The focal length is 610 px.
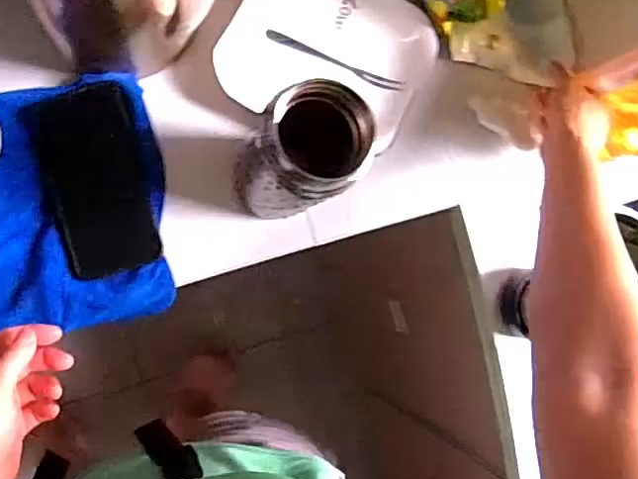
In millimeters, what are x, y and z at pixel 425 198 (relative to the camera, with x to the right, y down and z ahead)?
(96, -37, 542)

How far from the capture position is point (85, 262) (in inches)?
17.88

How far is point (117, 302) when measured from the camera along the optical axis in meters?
0.46

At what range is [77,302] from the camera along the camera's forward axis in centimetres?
45.6

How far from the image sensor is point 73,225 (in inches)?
17.84

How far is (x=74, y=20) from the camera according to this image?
38.8cm

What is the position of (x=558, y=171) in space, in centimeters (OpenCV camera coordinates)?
(18.4, -5.5, 44.0)

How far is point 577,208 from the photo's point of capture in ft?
1.32

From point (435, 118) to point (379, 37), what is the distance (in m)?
0.09

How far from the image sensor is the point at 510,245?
21.85 inches

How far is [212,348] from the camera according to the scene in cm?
127.4

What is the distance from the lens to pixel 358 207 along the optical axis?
530 millimetres

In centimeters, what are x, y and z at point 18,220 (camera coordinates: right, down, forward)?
(-24.1, -2.0, 45.3)
